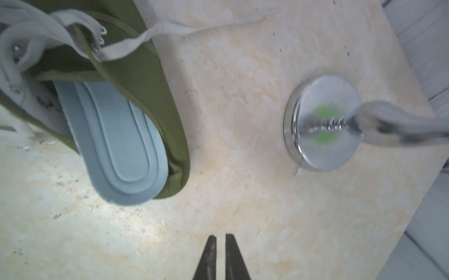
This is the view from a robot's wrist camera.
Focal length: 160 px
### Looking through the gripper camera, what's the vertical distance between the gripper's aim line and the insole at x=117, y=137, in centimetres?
Up 2.9 cm

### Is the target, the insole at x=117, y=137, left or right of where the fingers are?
Left

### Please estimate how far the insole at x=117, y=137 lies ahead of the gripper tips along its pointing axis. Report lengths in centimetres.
7.4 cm

